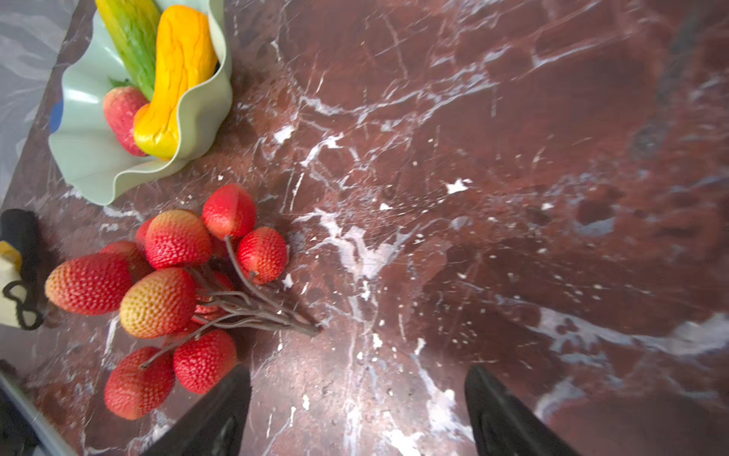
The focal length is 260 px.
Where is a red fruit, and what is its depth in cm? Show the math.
Position in the image: (87, 285)
Edge pixels: (81, 257), (96, 314)
Size in pixels = sqrt((96 - 81)^2 + (314 - 257)^2) = 59 px
Real size: about 3.4 cm
Distance from the camera = focal length * real size / size in pixels = 260 * 3.4 / 59 = 15.0 cm
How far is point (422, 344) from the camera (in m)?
0.164
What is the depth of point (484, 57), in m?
0.182
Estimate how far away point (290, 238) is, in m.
0.213
